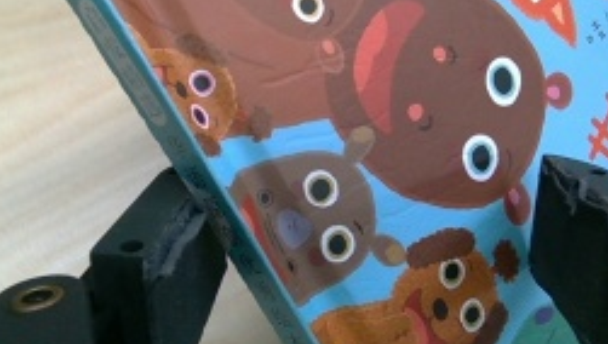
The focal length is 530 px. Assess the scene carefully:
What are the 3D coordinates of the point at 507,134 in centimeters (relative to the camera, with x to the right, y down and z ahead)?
(3.8, -0.7, 9.5)

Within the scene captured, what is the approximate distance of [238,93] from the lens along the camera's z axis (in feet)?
0.250

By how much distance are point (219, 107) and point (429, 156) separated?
36 millimetres

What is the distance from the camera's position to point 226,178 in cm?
7.6

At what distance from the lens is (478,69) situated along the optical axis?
0.092 metres

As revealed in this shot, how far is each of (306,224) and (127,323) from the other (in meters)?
0.028

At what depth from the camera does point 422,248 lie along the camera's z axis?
0.089m

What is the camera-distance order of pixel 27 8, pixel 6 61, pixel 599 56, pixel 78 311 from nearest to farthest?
pixel 78 311 → pixel 599 56 → pixel 6 61 → pixel 27 8

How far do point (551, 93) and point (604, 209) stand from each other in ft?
0.111

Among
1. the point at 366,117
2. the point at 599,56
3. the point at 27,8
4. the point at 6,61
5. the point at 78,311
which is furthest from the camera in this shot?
the point at 27,8

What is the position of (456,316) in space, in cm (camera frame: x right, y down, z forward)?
(2.7, 2.6, 9.2)

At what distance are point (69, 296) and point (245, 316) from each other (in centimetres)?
13.1

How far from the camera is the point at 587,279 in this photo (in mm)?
76

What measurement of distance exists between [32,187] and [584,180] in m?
0.186

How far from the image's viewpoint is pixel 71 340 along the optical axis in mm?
58

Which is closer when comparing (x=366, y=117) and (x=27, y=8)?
(x=366, y=117)

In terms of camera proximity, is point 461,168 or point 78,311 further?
point 461,168

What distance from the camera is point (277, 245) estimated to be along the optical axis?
3.09 inches

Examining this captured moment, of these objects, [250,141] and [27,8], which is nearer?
[250,141]

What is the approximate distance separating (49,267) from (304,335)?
0.132 meters

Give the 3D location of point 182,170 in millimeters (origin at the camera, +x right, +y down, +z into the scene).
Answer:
(-19, 0, 83)

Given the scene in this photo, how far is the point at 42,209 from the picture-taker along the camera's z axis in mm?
195

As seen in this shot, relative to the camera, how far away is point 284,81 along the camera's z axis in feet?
0.258
